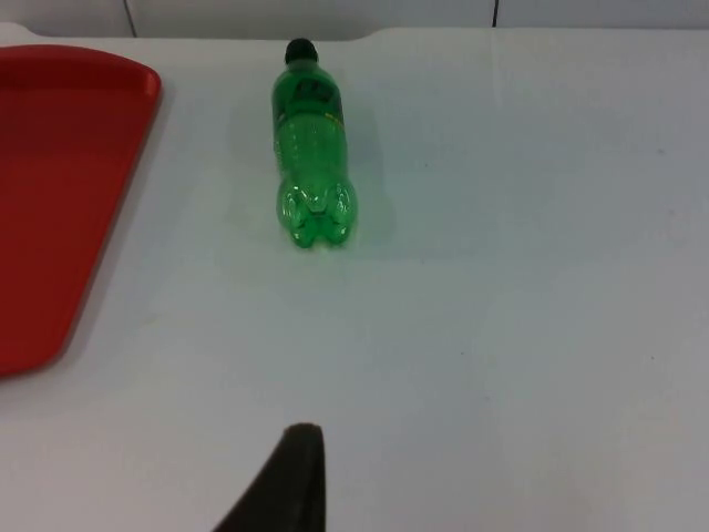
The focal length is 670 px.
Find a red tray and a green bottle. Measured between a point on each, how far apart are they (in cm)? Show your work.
Red tray: at (78, 105), depth ≈ 65.2 cm
Green bottle: at (316, 193), depth ≈ 49.9 cm
Gap in the image plane ≈ 25.8 cm
Depth gap = 65.2 - 49.9 = 15.3 cm
Distance = √(gap in the image plane² + depth gap²) = √(25.8² + 15.3²) = 30.0 cm
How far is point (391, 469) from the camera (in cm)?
40.6
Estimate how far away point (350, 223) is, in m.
0.52
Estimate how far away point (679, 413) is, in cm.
42.3
